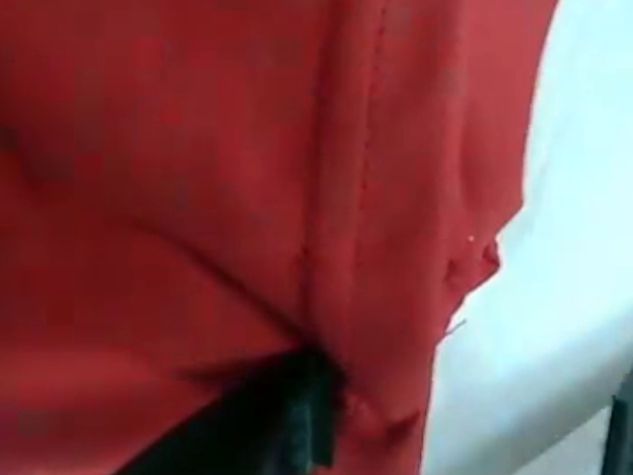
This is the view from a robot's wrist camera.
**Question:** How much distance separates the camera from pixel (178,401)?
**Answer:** ~141 mm.

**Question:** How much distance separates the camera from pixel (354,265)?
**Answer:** ~131 mm.

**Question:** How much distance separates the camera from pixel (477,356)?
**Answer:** ~156 mm.

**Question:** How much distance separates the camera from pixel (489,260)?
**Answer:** ~148 mm.

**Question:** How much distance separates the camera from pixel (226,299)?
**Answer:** ~137 mm.

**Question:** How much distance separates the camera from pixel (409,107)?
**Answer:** ~126 mm.

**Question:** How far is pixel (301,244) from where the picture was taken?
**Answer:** ~132 mm.

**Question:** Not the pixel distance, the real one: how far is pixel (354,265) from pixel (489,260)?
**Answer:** ~31 mm.

